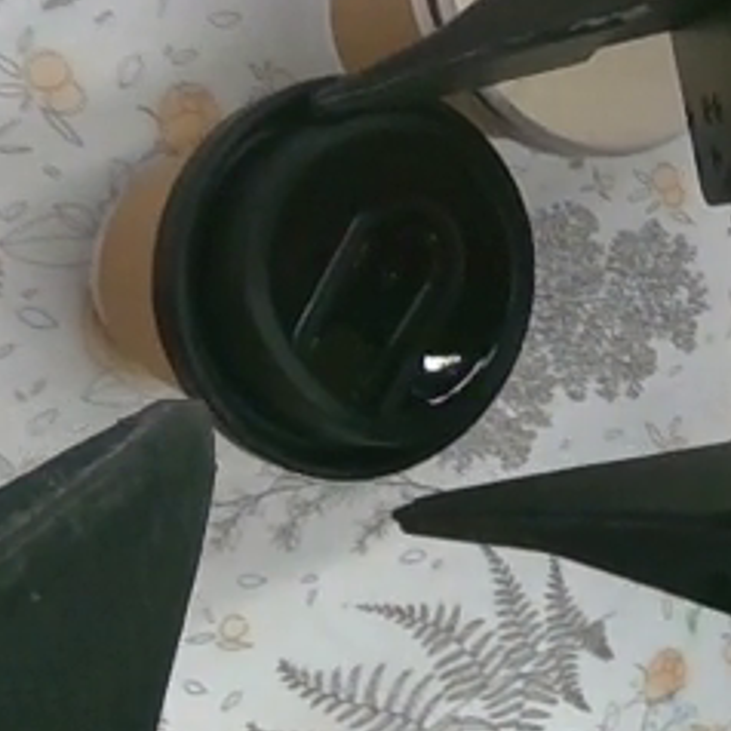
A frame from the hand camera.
In reality, the black lid at [345, 259] is 3.3 inches wide.
Measured from the camera, the black lid at [345, 259] is 9.7 inches away.
